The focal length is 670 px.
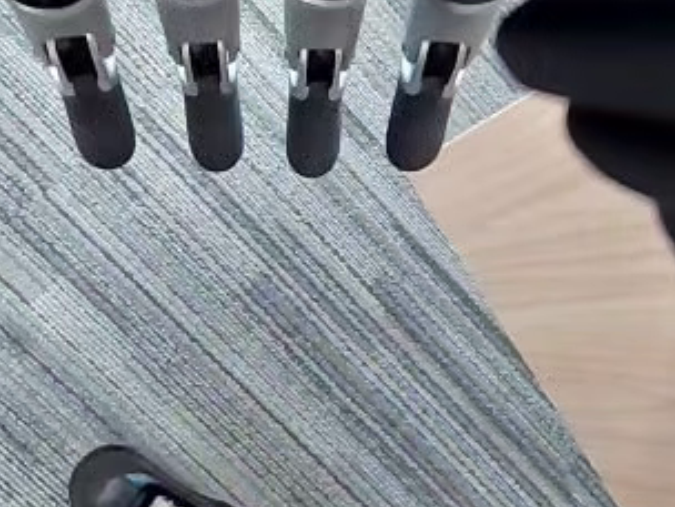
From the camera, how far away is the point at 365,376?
547 millimetres

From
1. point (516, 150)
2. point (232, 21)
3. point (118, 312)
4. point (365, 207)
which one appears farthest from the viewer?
point (365, 207)

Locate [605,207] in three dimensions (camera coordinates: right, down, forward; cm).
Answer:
(14.8, -2.5, 38.5)

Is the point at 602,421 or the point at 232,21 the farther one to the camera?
the point at 602,421

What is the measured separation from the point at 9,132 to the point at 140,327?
17.2cm

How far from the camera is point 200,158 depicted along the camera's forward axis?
0.579ft

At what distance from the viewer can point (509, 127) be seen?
16.18 inches

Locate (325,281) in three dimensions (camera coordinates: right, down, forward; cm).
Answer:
(-1.1, 2.3, 55.0)

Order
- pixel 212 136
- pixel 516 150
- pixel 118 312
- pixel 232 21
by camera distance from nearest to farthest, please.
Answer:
pixel 232 21
pixel 212 136
pixel 516 150
pixel 118 312

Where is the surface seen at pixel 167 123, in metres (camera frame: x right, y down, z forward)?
(-0.135, -0.102, 0.526)

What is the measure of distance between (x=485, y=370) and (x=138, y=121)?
0.355 meters

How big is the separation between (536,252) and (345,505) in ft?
0.802

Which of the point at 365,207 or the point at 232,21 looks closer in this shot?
the point at 232,21

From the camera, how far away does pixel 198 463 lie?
19.24 inches

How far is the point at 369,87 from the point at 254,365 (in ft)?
0.860

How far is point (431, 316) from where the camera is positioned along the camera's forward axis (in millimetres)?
578

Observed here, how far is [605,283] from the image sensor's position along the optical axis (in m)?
0.419

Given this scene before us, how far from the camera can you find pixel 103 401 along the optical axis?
474mm

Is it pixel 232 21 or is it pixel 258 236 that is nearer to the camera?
pixel 232 21

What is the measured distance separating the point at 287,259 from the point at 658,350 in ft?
0.887

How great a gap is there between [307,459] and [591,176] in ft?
0.961

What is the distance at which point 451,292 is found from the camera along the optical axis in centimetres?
59.0

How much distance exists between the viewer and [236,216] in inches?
20.96
